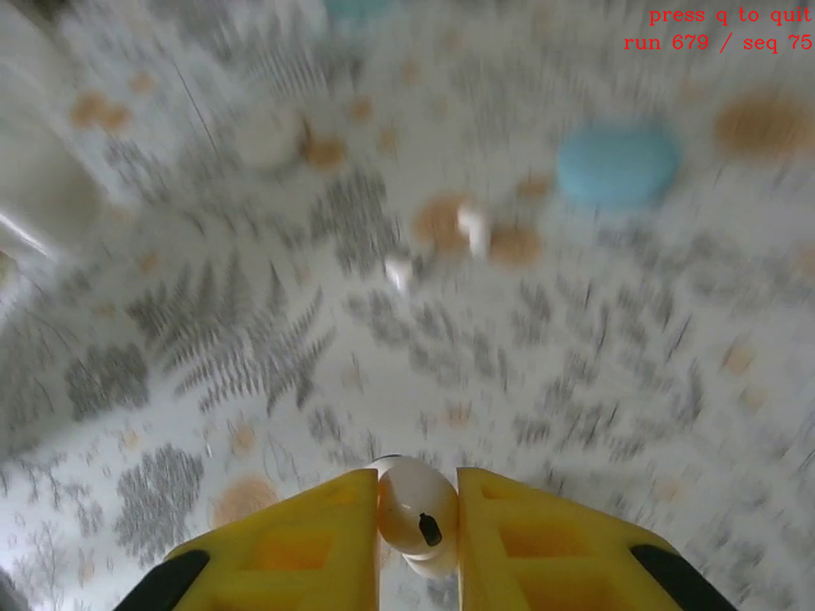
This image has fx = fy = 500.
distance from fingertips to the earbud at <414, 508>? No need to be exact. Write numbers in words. One centimetre
